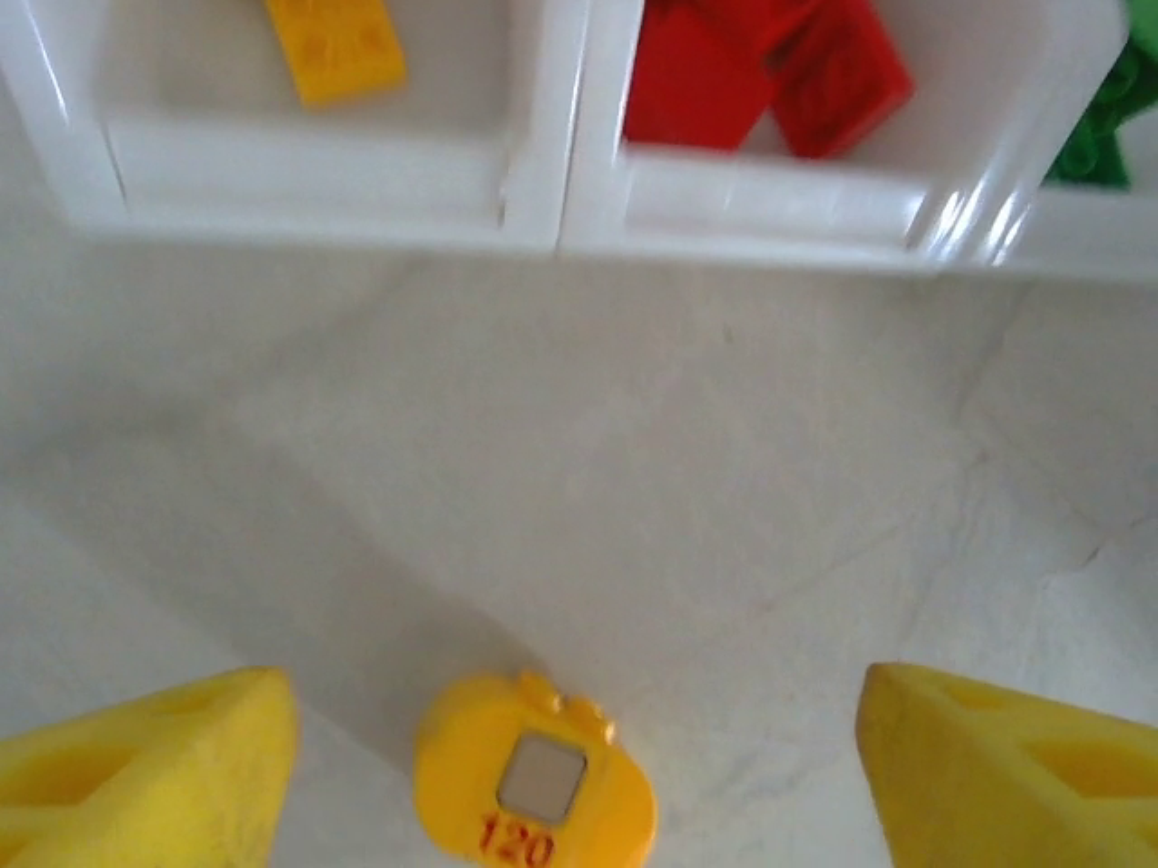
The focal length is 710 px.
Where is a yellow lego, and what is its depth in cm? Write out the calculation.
Pixel: (525, 778)
Opposite edges: (417, 771), (641, 771)
Size in the image = 641 - 417 = 224 px
Actual size ≈ 5.6 cm
Distance = focal length * actual size / size in the image = 710 * 5.6 / 224 = 17.7 cm
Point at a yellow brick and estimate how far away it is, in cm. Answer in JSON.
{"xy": [339, 44], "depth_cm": 20.2}
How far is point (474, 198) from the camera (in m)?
0.178
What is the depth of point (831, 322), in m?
0.238
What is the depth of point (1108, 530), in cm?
25.2
